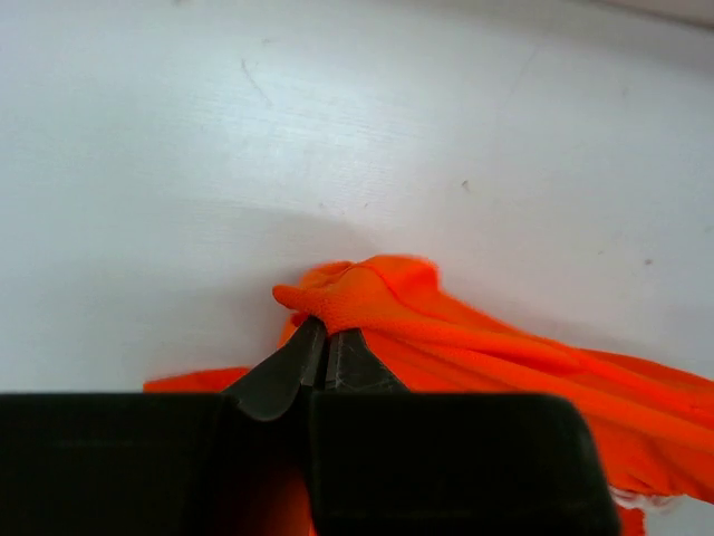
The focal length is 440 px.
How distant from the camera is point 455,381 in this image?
304mm

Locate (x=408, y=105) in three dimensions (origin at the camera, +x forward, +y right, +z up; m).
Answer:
(0.353, 0.049, 0.135)

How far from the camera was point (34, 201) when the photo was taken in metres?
0.315

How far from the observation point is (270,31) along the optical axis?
325mm

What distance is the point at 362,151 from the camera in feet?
1.156

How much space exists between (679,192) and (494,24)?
0.793 feet

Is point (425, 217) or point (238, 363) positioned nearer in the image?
point (238, 363)

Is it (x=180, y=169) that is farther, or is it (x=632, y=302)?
(x=632, y=302)

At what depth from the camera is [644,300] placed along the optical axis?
1.388 ft

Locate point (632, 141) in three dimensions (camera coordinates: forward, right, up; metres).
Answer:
(0.393, 0.257, 0.119)

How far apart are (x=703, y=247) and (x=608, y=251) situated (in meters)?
0.108

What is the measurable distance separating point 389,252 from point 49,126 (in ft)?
0.888

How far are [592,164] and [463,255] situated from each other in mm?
145

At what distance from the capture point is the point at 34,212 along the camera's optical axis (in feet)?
1.037

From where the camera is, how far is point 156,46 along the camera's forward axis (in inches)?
12.42

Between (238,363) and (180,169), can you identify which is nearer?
(238,363)

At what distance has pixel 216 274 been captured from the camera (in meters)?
0.346
